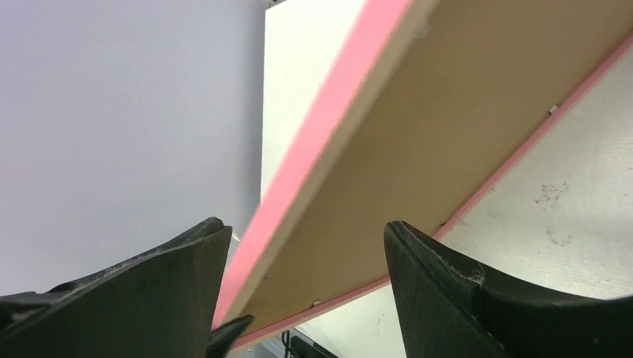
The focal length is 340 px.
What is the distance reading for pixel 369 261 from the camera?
0.345 meters

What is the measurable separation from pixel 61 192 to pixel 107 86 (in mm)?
207

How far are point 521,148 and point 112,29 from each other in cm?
68.5

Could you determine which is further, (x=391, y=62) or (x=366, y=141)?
(x=366, y=141)

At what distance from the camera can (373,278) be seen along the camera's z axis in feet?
1.315

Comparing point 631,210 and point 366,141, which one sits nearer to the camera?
point 366,141

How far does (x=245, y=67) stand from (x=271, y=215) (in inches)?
27.22

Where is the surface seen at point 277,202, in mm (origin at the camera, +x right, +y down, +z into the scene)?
(-22, 13, 186)

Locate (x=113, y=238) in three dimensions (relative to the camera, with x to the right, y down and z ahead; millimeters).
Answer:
(-394, 116, 647)

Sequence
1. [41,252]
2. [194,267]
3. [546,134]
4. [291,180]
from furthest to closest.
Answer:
[41,252] → [546,134] → [291,180] → [194,267]

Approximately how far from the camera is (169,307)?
88 millimetres

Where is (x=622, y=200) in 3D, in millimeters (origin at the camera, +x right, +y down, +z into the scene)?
(302, 21, 335)

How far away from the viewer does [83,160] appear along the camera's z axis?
0.601 meters

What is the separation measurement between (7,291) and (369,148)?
68.0cm

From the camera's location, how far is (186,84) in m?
0.713

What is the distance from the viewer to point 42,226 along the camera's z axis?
0.571m

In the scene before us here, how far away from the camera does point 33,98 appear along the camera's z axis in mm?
545

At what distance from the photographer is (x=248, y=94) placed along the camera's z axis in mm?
817

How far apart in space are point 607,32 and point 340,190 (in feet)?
0.879

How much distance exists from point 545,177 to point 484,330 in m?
0.394

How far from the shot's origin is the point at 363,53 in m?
0.141

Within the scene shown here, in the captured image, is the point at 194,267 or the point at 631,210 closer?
the point at 194,267

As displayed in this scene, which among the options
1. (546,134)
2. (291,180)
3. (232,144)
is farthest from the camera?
(232,144)
